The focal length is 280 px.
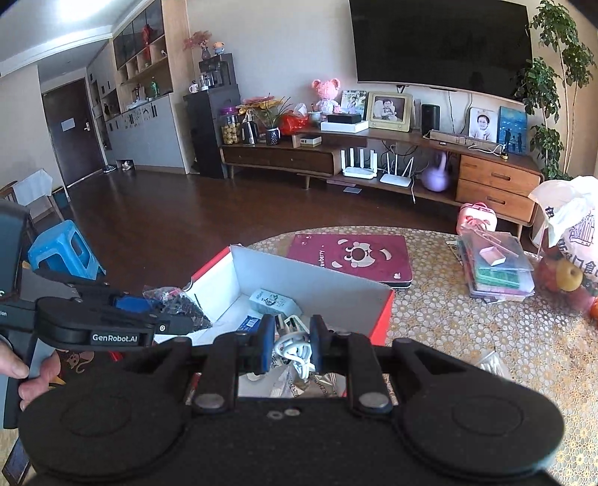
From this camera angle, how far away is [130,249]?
179.7 centimetres

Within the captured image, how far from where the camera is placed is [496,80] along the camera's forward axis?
3.532ft

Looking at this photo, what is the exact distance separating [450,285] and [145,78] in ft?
13.481

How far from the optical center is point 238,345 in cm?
9.1

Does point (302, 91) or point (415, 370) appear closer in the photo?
point (415, 370)

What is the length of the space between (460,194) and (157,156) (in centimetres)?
341.1

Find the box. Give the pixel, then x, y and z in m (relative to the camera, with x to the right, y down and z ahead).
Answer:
(310, 283), at (0.025, 0.042, 0.416)

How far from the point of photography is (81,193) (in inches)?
140.25

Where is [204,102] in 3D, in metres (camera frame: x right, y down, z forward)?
(-0.812, -1.387, 2.178)

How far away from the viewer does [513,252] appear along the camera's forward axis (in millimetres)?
441

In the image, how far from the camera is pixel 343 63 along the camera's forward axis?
5.427ft

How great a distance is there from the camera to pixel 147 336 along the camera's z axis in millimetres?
169

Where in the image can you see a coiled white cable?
(293,347)

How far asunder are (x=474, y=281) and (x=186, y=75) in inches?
124.36

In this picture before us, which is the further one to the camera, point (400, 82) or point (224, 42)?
point (224, 42)

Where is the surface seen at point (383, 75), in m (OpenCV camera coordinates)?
(0.603, -1.206, 1.520)

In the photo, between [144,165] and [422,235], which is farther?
[144,165]

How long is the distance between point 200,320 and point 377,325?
18.8 cm

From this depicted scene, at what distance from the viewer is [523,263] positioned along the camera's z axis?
16.44 inches
